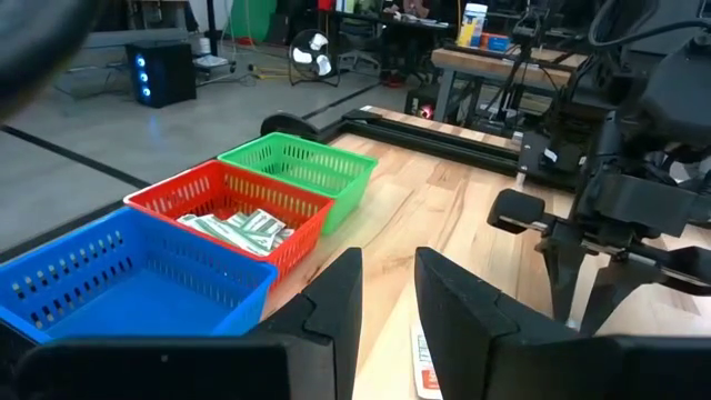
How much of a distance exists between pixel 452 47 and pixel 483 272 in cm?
169.1

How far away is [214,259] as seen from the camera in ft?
0.901

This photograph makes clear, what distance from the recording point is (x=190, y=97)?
3.498 m

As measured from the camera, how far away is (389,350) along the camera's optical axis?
0.272 m

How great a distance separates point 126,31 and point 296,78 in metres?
1.833

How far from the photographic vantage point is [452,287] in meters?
0.078

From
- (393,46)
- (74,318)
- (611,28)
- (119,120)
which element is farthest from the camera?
(393,46)

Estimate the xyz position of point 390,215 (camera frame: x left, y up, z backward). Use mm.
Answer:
(-40, -14, -439)

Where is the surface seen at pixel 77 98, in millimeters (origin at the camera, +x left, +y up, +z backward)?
(2488, 932, -3154)

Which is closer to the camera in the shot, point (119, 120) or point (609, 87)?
point (609, 87)

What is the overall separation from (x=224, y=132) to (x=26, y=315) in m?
2.821

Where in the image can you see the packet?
(429, 367)

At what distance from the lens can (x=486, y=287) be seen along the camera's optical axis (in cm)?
7.7

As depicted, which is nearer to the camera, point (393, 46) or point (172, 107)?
point (172, 107)

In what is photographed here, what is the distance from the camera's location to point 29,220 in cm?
170.3

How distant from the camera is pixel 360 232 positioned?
40.0 centimetres

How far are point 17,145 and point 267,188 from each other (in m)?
2.931

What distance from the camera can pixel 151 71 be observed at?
3.048 m
